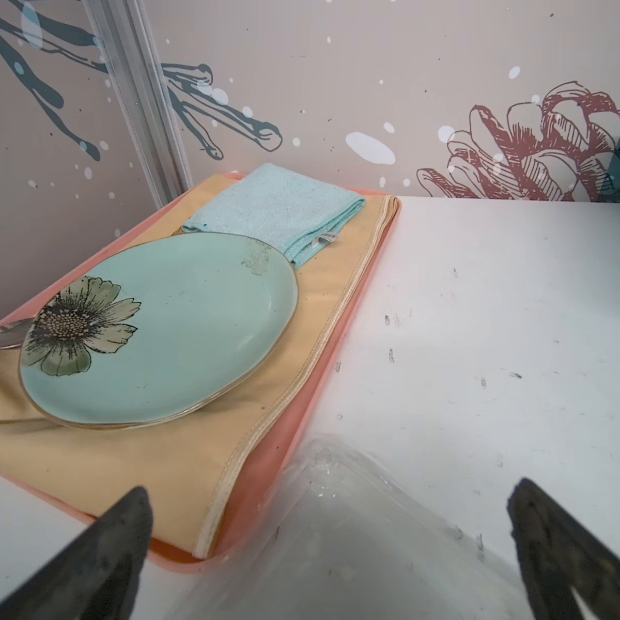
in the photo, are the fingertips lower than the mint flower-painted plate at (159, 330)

Yes.

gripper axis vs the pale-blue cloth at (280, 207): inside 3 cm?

No.

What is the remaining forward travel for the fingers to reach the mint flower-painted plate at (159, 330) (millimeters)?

Approximately 161 mm.

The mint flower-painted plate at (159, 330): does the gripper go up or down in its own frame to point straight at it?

Down.

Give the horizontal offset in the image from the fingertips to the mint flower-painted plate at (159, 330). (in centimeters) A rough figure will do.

Left: 12 cm.

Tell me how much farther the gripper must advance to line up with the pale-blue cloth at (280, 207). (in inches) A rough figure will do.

Approximately 13 in.

